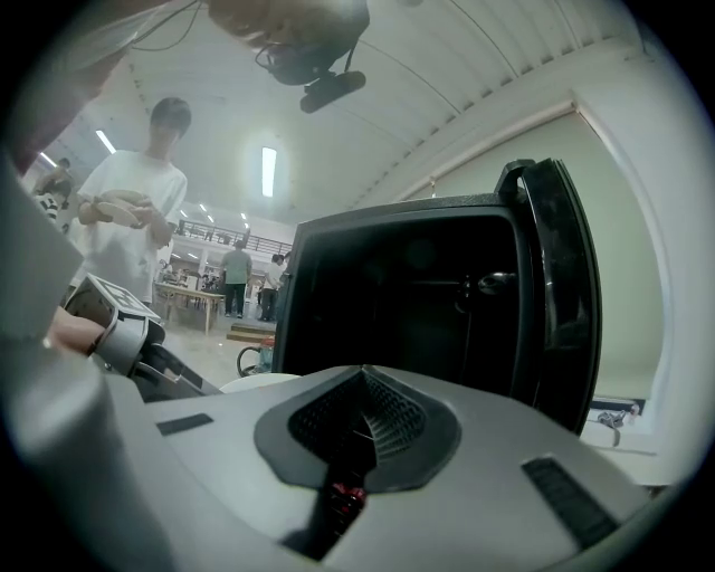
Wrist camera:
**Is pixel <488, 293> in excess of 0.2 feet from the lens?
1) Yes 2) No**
1

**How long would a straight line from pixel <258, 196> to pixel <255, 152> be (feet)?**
4 feet

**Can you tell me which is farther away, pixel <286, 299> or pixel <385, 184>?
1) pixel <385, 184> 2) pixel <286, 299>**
1

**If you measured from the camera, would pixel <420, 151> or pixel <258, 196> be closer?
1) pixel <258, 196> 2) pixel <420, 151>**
2

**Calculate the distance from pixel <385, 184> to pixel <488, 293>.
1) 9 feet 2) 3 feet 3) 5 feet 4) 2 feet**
1

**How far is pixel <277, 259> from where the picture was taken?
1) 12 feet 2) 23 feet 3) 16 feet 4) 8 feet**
1

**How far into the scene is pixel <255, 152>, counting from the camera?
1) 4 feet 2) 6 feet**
2

